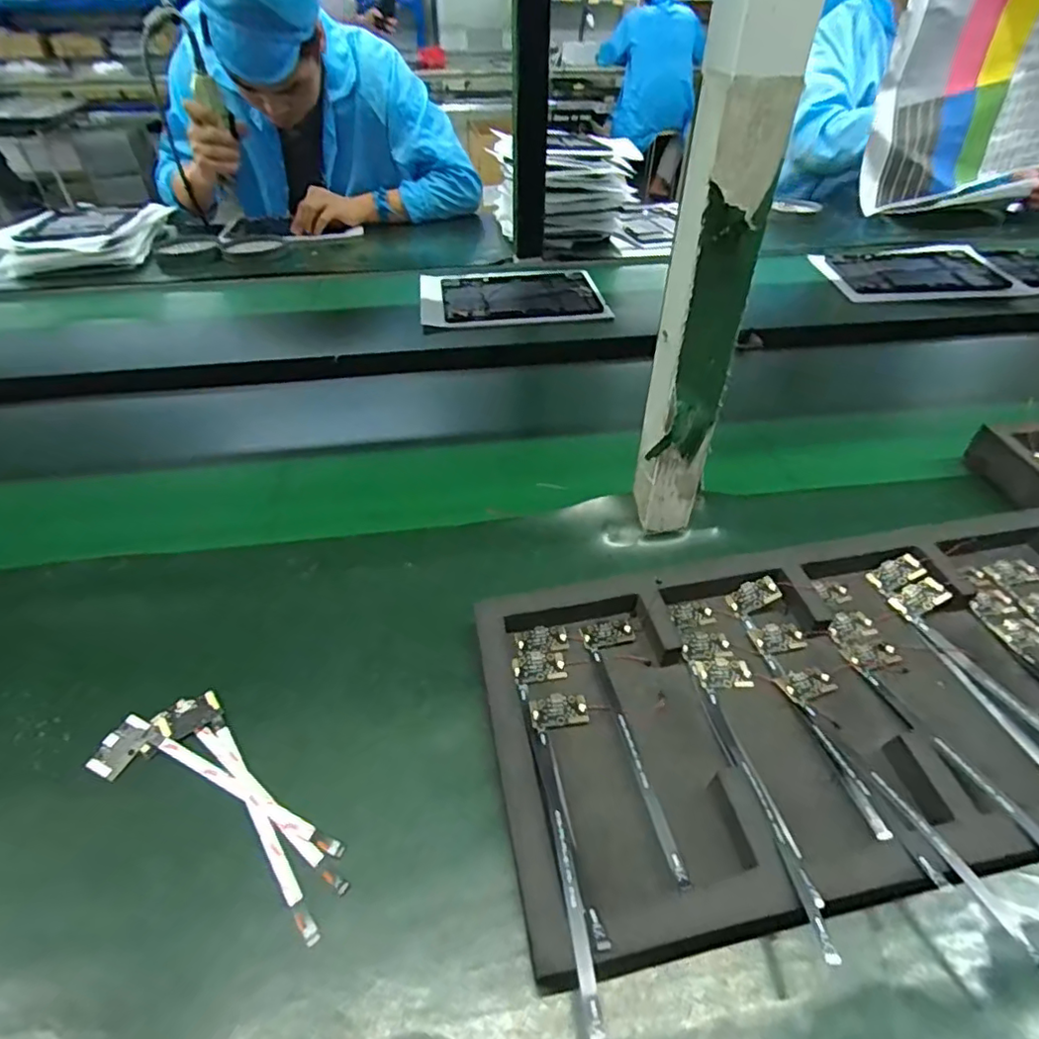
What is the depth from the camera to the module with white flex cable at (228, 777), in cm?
34.4
